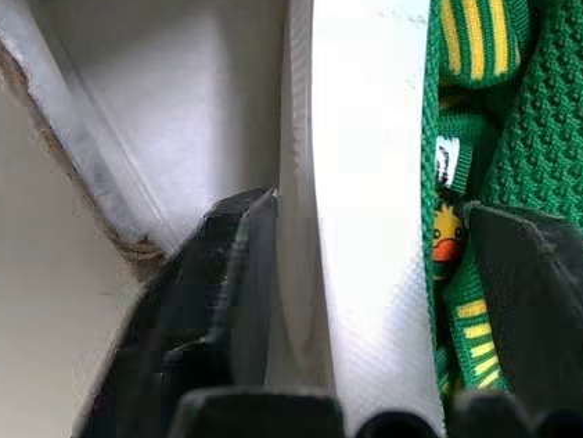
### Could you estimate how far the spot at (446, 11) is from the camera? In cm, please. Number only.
9.7

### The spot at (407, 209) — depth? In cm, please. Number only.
8.7

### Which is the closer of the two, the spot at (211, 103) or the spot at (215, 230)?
spot at (215, 230)

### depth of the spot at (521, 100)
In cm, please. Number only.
10.1

